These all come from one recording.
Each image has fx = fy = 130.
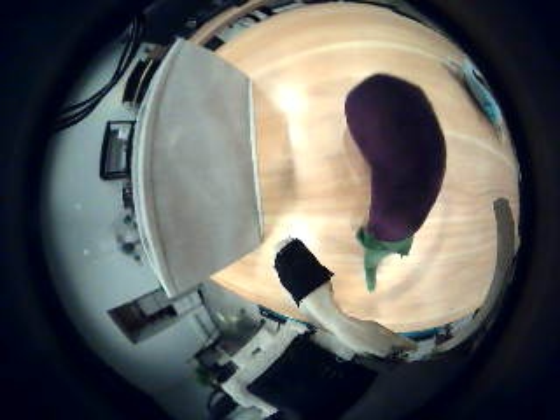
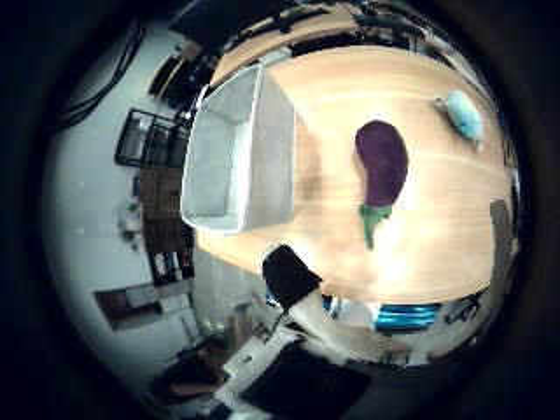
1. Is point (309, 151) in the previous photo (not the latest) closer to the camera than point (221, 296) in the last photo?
yep
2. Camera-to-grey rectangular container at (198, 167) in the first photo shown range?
4.8 in
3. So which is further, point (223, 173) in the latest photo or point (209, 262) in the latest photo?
point (209, 262) in the latest photo
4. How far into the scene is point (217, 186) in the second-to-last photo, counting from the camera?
5.7 in
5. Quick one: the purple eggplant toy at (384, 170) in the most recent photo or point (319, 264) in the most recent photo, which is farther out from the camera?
point (319, 264) in the most recent photo
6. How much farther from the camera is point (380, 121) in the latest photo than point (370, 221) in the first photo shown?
1.7 in
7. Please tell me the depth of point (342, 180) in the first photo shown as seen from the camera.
6.0 in
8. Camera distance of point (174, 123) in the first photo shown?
3.6 in
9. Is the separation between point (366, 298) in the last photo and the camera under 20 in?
yep
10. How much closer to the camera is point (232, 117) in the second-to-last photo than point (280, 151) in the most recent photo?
3.7 in
